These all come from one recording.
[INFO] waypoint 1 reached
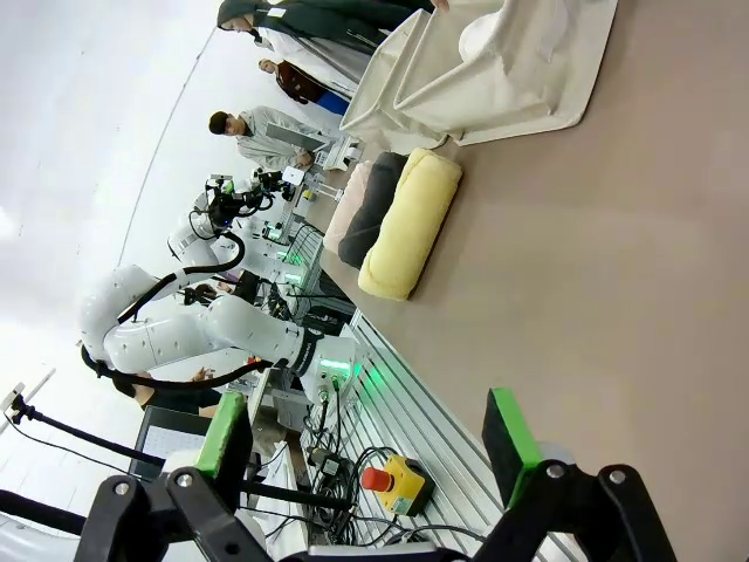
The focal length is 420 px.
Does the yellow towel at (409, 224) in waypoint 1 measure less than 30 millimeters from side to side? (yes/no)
no
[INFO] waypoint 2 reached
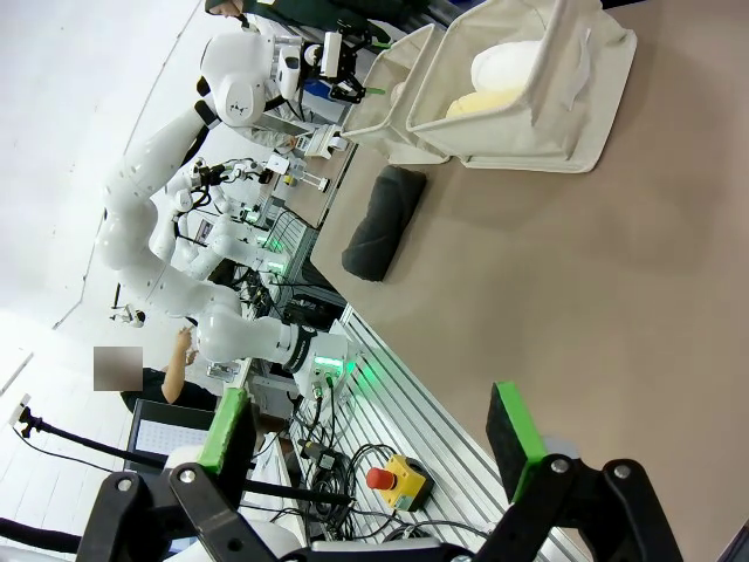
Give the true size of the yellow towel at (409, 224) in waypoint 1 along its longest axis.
207 millimeters, roughly.
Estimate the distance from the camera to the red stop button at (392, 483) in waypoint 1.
Its depth is about 621 millimeters.
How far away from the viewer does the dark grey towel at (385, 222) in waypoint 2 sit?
Maybe 729 millimeters.
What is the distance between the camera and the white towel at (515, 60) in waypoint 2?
482 millimeters.
